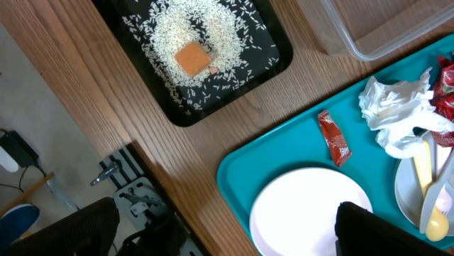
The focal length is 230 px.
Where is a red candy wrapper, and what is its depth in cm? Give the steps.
Pixel: (341, 153)
Endpoints: (325, 141), (341, 133)
Apparent span = √((341 - 325)² + (141 - 133)²) = 18 px
True span ≈ 2.4 cm
Depth = focal length × true span / apparent span = 230 × 2.4 / 18 = 30.7 cm
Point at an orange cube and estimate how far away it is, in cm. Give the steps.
Pixel: (193, 57)
Endpoints: (184, 47), (201, 70)
Apparent span = √((201 - 184)² + (70 - 47)²) = 29 px
True span ≈ 3.8 cm
Depth = focal length × true span / apparent span = 230 × 3.8 / 29 = 30.1 cm
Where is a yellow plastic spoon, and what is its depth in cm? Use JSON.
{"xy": [438, 224], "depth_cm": 33.8}
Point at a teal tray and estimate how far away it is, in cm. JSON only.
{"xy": [291, 148], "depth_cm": 35.3}
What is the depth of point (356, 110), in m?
0.334
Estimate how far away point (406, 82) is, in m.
0.282
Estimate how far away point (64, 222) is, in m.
0.069
